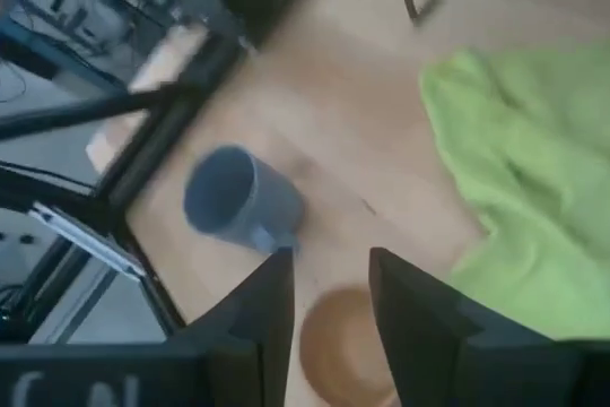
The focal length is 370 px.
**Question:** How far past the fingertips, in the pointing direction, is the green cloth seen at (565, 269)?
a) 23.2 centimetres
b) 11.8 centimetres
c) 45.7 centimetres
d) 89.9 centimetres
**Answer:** b)

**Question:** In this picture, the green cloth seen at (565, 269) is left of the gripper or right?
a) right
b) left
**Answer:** a)

